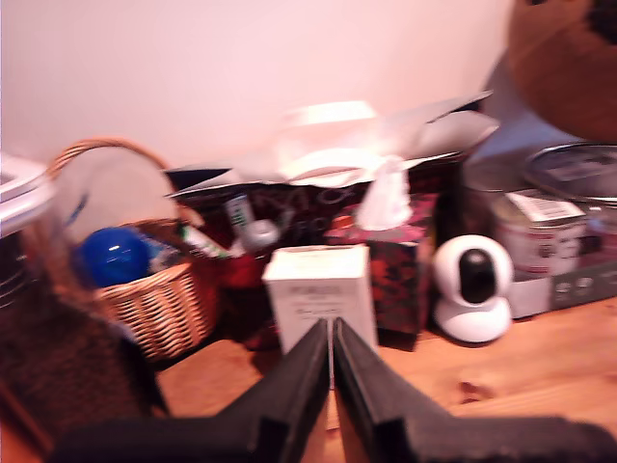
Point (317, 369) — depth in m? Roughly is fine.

0.10

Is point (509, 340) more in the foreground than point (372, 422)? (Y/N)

N

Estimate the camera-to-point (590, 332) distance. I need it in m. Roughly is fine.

0.50

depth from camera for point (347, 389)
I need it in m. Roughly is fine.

0.10

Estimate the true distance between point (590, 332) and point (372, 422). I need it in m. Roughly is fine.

0.53

